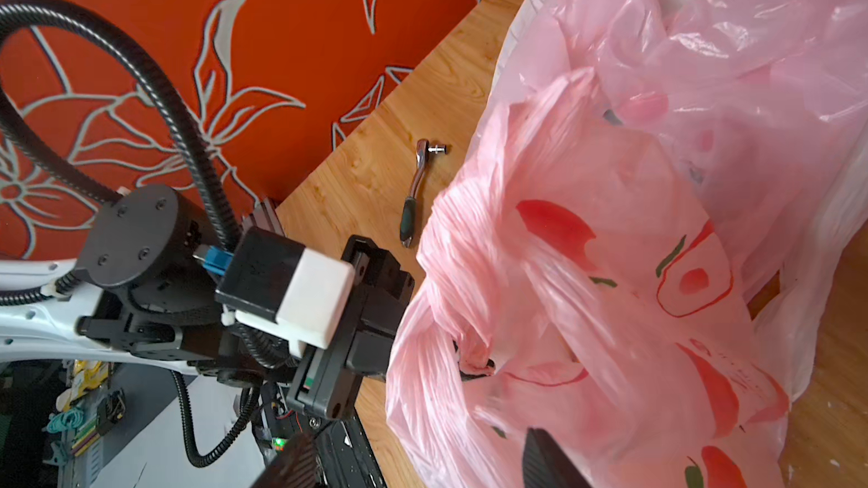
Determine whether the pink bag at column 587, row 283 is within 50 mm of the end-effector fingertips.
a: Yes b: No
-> b
